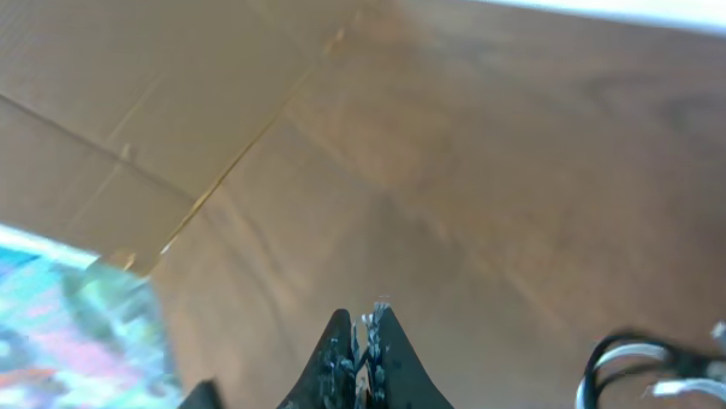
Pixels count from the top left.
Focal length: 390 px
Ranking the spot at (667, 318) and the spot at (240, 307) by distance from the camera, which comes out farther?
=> spot at (240, 307)
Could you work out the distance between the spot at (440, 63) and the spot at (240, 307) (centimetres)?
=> 50.1
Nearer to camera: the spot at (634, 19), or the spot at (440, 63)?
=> spot at (634, 19)
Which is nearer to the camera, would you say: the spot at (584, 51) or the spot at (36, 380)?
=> spot at (584, 51)
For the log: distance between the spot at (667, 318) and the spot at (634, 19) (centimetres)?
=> 34.9
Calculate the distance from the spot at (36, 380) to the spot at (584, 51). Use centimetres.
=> 118.5
